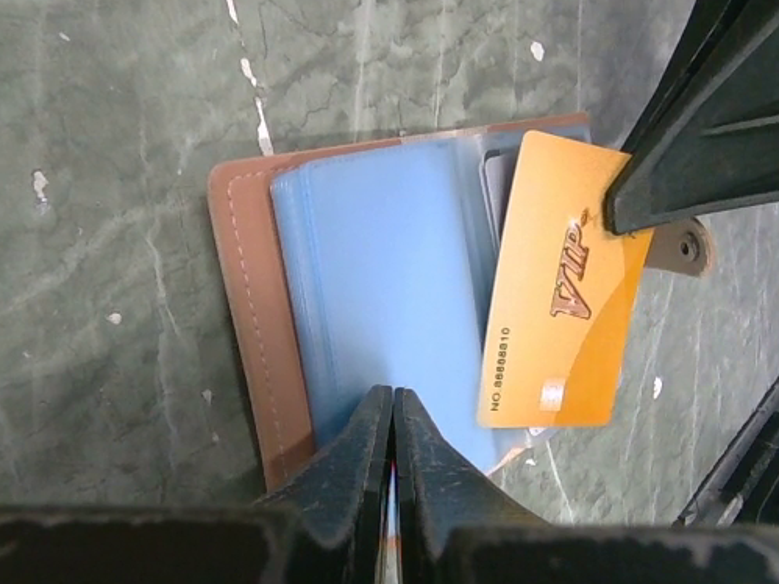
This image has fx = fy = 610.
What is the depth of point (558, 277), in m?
0.182
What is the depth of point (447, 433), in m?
0.170
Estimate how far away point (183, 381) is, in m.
0.125
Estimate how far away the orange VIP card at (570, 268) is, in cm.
18.3
